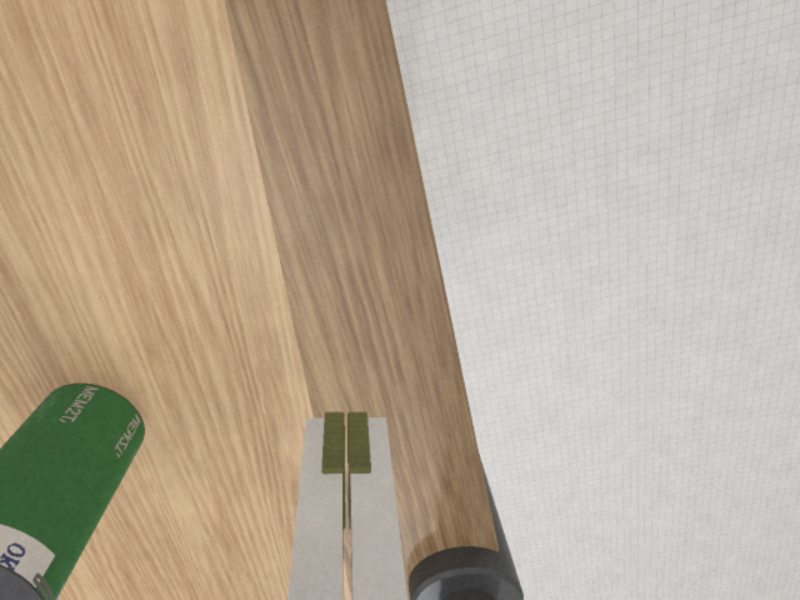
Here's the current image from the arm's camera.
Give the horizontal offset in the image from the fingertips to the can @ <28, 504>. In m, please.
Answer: Probably 0.149 metres to the left.
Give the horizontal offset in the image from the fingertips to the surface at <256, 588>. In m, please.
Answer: Probably 0.076 metres to the left.
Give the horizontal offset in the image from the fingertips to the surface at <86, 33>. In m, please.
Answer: Probably 0.115 metres to the left.
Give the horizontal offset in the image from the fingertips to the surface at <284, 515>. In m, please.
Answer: Probably 0.047 metres to the left.
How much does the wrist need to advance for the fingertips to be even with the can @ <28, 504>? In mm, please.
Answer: 36 millimetres along the approach axis.
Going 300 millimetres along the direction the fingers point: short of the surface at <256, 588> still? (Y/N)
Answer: N.
